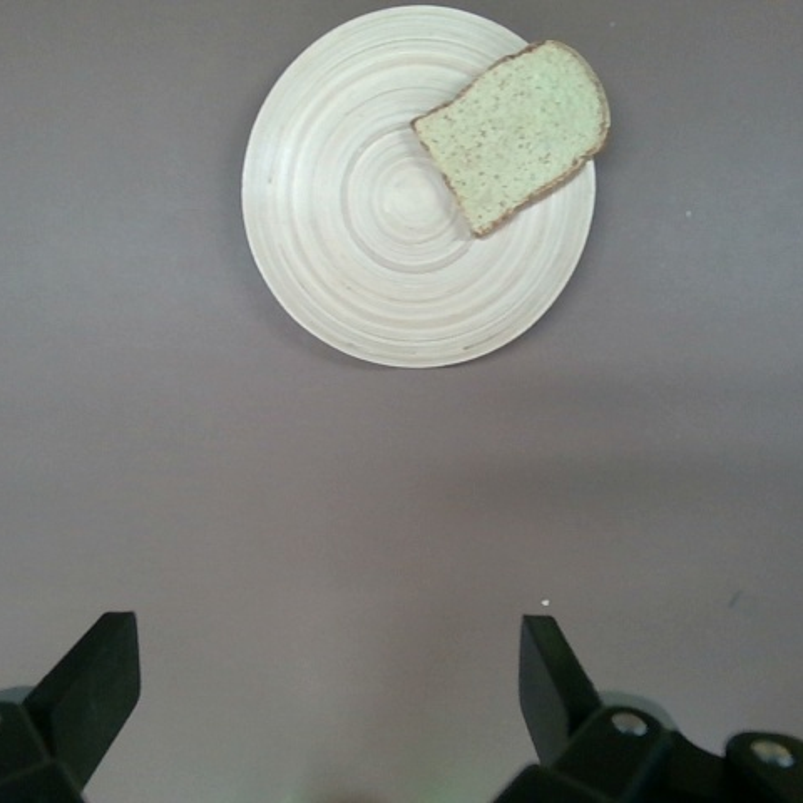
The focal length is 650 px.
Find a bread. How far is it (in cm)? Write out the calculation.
Pixel: (519, 132)
Endpoints: (481, 76), (556, 187)
Size in pixels = √((556 - 481)² + (187 - 76)²) = 134 px
Actual size ≈ 11.2 cm
Distance from the camera = focal length · actual size / size in pixels = 650 · 11.2 / 134 = 54.3 cm
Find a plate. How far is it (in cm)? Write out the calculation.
Pixel: (367, 251)
Endpoints: (326, 35), (497, 346)
Size in pixels = √((497 - 326)² + (346 - 35)²) = 355 px
Actual size ≈ 30.9 cm
Distance from the camera = focal length · actual size / size in pixels = 650 · 30.9 / 355 = 56.6 cm
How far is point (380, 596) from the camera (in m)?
0.651
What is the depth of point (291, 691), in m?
0.670
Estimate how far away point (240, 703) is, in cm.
67.4
